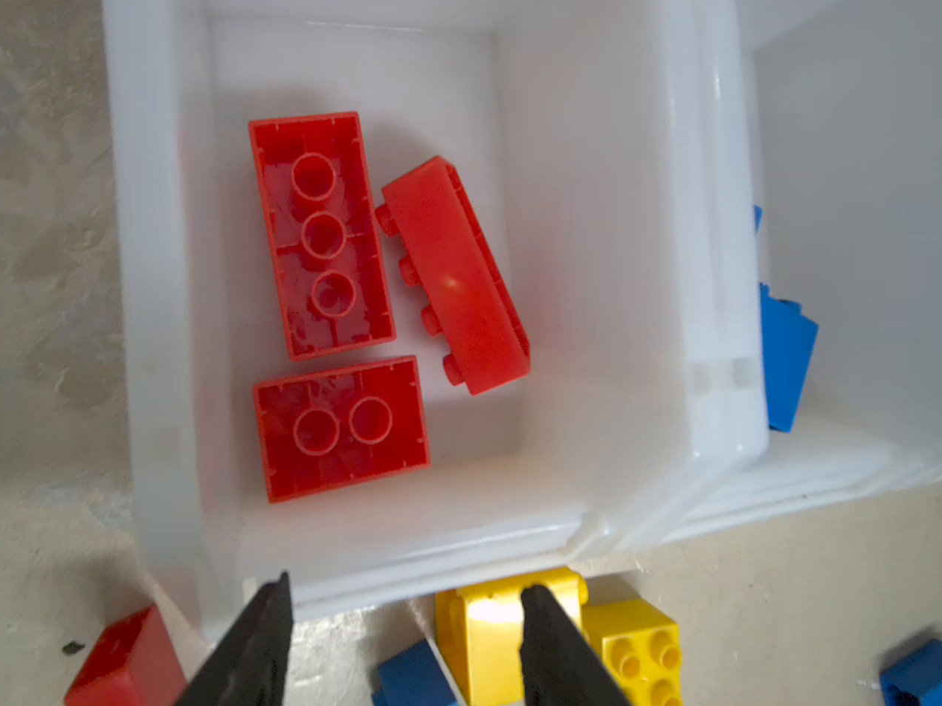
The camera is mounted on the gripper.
From the viewpoint of someone looking out from the camera, is the slim red lego at (311, 166) on their right or left?
[a] left [b] right

a

For the blue lego at (935, 695) to have a larger x coordinate than the slim red lego at (311, 166), which way must the x-axis increase across the image: left or right?
[a] left [b] right

b

Would the camera flash's light be stronger by the time it reached the slim red lego at (311, 166) than at the blue lego at (935, 695)?
[a] yes [b] no

a

Reading the photo as a north-up map, which of the slim red lego at (311, 166) or the blue lego at (935, 695) would you reach first when walking in from its southern edge?
[a] the blue lego [b] the slim red lego

a

Which is nearer to bumping into the top border of the picture: the slim red lego at (311, 166) or the blue lego at (935, 695)?
[a] the blue lego [b] the slim red lego

b

